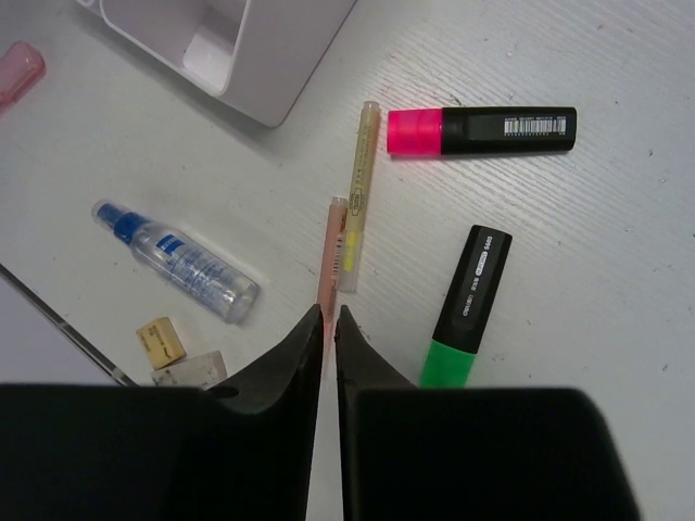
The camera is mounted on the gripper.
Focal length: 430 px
**Question:** How wide do my fingers need to spread to hold the red-capped marker located at x=483, y=129 in centimetres? No need to be exact.
**Answer:** 3

**Question:** Where along the depth axis is the red-capped marker located at x=483, y=129, counting from the camera in centimetres? No need to be exact.
**Answer:** 24

**Question:** camera to the yellowish pen located at x=361, y=185 distance pls
Measure in centimetres. No need to be exact.
**Answer:** 27

**Question:** longest dimension the red-capped marker located at x=483, y=129
Measure in centimetres. No need to be exact.
**Answer:** 10

**Question:** What's the camera depth reading for the thin orange pen located at x=333, y=249 in centimetres? No need to be exact.
**Answer:** 27

